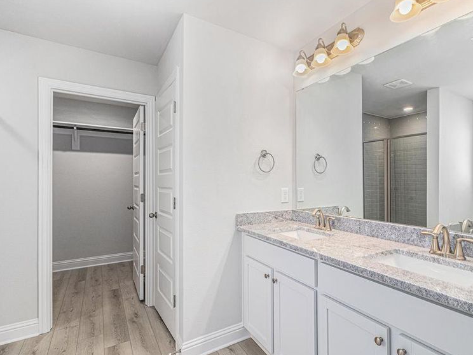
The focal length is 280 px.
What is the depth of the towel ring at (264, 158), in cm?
226.8
